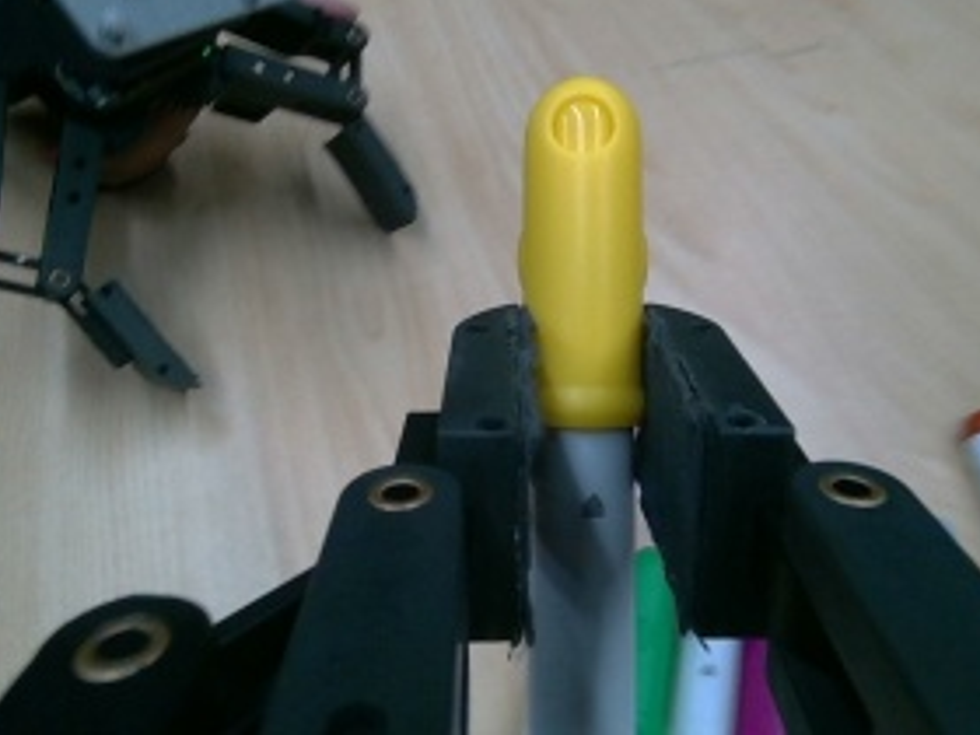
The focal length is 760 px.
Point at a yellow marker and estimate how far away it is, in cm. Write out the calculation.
Position in the image: (586, 204)
Edge pixels: (519, 253), (645, 253)
Size in the image = 645 - 519 = 126 px
Actual size: about 1.7 cm
Depth = focal length * actual size / size in the image = 760 * 1.7 / 126 = 10.3 cm
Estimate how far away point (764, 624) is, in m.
0.07
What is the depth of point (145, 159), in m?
0.28
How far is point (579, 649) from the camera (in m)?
0.09
